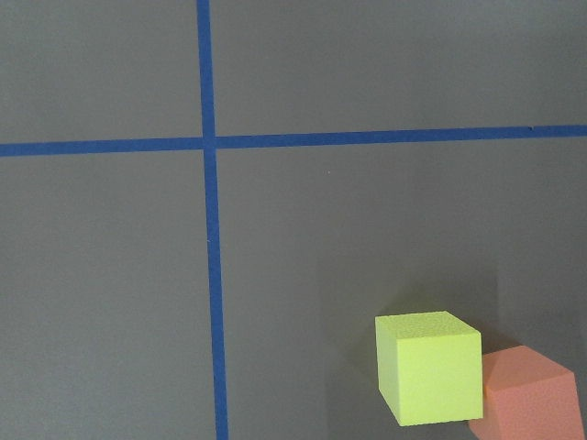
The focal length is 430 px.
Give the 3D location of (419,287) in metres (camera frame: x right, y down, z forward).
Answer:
(0.106, 0.055, 0.358)

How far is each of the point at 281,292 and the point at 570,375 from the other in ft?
0.715

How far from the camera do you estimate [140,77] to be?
13.28 inches

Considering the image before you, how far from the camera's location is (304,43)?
1.127ft

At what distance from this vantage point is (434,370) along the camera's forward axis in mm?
295

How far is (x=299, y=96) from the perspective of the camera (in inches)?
13.58

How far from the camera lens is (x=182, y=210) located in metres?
0.344

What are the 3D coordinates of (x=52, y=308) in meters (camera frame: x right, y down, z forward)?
(-0.193, 0.070, 0.341)

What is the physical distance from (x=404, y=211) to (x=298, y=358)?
5.97 inches

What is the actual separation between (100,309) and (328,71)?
26.7cm

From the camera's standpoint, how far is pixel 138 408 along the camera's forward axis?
1.143 ft

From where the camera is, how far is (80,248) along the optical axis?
13.41 inches

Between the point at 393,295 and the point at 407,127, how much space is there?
140 millimetres

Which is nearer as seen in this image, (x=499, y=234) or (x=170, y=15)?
(x=170, y=15)

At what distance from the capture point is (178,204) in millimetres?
344

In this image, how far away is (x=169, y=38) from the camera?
337mm

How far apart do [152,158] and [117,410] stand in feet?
0.681

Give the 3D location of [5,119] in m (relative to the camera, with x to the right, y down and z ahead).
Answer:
(-0.227, -0.080, 0.333)

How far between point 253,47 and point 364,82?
9.4 cm
